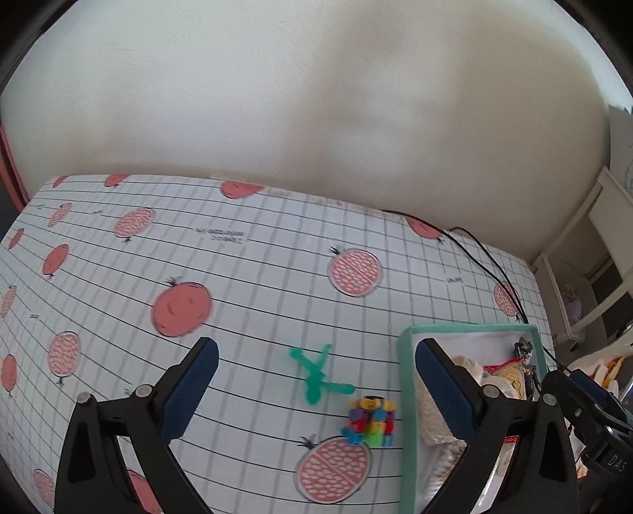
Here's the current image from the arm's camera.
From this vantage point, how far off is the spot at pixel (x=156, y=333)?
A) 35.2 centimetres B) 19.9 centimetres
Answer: B
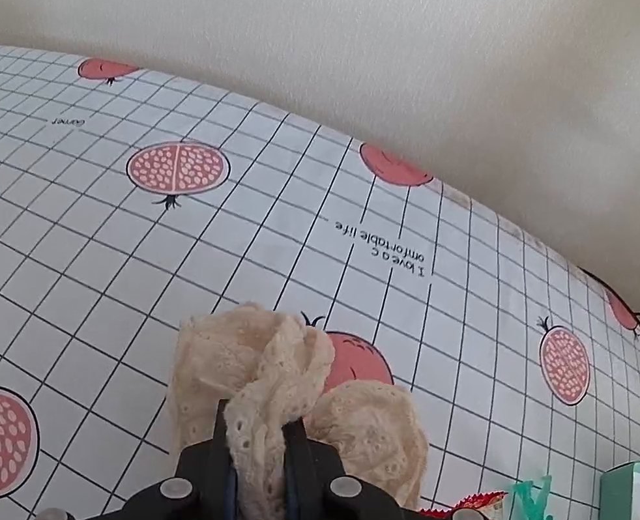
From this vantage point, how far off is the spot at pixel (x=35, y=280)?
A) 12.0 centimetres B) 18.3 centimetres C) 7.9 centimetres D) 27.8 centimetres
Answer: B
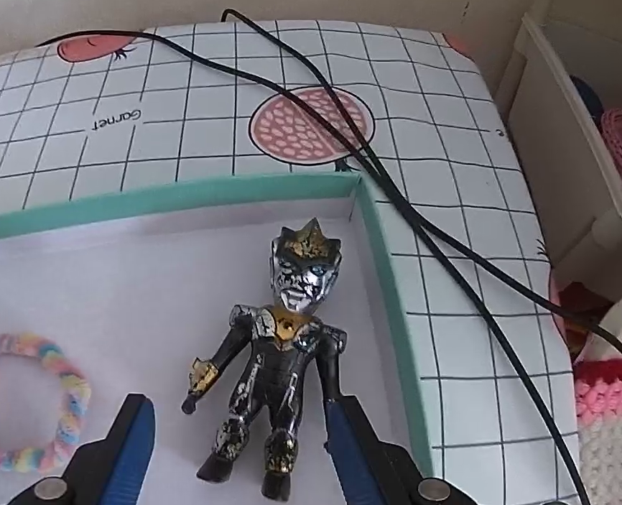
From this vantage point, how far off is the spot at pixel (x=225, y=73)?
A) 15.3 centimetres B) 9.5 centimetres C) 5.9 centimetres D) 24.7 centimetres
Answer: D
